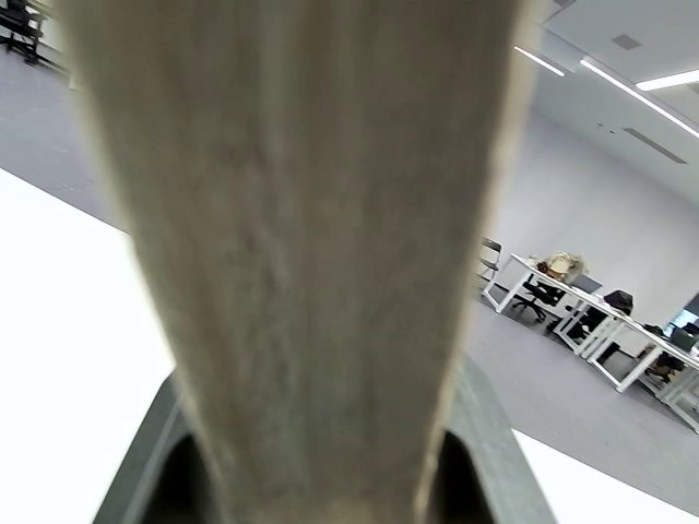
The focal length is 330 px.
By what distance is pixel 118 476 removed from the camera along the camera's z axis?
0.175ft

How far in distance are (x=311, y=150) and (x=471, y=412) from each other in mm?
54

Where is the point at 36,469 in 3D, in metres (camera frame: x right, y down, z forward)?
(-0.197, 0.128, 0.208)

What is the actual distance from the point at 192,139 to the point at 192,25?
0.040 feet

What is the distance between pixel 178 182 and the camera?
42 millimetres

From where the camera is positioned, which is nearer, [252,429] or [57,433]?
[252,429]

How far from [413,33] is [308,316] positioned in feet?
0.123

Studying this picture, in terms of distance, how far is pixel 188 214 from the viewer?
0.142 ft

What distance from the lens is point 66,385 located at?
0.264 metres

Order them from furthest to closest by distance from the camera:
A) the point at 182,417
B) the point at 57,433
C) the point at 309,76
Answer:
1. the point at 57,433
2. the point at 182,417
3. the point at 309,76

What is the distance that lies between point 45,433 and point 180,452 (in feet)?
0.855

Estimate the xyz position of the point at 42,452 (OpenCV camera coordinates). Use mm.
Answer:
(-201, 121, 217)

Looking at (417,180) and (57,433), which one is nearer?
(417,180)

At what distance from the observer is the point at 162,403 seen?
0.062 metres

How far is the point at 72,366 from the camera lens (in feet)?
0.921

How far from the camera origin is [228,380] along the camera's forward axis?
51mm

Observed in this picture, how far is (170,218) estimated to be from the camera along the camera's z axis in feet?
0.143

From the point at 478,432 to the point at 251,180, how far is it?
0.057 meters

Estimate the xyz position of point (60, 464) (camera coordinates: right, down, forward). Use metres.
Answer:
(-0.188, 0.129, 0.218)

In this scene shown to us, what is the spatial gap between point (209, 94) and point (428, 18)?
2.7cm

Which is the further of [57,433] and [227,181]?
[57,433]

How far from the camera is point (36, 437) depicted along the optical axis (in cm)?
22.3

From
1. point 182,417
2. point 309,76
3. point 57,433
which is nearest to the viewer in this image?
point 309,76
